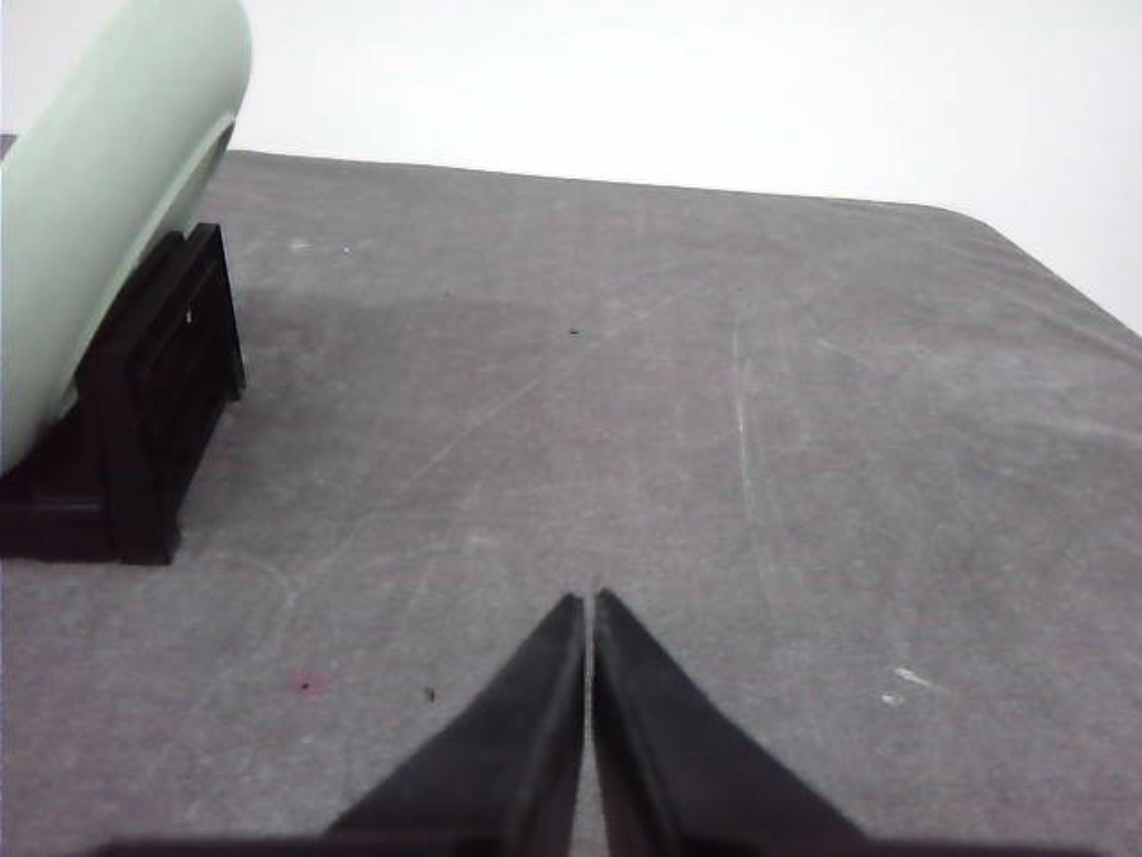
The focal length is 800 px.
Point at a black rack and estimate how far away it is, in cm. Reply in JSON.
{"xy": [97, 491], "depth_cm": 26.5}
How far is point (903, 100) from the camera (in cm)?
66.4
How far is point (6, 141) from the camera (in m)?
0.62
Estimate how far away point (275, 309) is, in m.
0.44
